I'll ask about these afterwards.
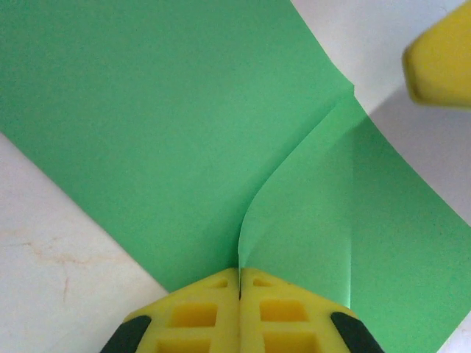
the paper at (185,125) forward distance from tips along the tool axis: 0.018 meters.
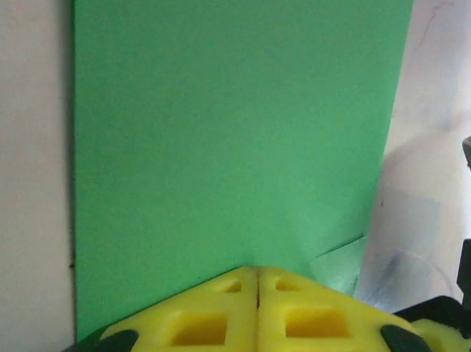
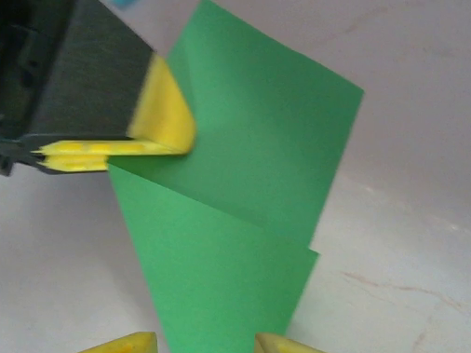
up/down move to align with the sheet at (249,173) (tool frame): 0.010 meters up.
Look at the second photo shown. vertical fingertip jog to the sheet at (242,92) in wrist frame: 0.048 meters up.
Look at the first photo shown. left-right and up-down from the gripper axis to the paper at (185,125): 0.017 meters to the left / 0.047 meters up.
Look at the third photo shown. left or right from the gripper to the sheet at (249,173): Right.
